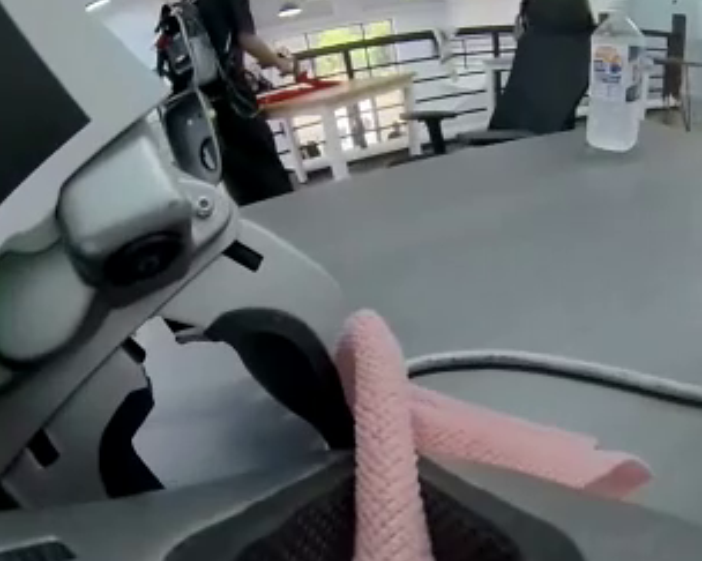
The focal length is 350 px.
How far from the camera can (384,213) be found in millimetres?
347

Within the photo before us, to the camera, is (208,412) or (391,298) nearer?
(208,412)

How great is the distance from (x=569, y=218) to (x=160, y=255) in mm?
312

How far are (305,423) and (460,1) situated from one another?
5.465 metres

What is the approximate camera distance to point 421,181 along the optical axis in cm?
40.1

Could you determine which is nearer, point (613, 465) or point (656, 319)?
point (613, 465)

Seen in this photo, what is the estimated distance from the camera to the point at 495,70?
230.8 centimetres

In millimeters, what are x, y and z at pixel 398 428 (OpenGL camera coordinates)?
(13, -42, -93)

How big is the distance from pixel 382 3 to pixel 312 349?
5296 mm

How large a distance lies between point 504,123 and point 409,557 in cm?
144.0

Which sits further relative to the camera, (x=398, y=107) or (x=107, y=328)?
(x=398, y=107)

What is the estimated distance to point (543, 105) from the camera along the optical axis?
1.019 m

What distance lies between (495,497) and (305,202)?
0.390 metres

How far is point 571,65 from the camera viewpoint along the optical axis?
90.8cm

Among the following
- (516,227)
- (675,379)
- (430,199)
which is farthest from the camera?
(430,199)

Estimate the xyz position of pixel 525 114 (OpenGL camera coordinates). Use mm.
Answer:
(628, 611, -1098)

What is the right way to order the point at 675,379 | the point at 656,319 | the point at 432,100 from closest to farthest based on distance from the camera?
1. the point at 675,379
2. the point at 656,319
3. the point at 432,100

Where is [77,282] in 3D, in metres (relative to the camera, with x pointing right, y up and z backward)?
(-0.060, -0.001, -0.066)

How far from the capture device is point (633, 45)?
0.984 feet

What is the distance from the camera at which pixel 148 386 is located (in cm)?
8.6

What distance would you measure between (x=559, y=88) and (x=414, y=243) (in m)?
1.117

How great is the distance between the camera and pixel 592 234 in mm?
246

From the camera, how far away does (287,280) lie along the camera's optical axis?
111 mm
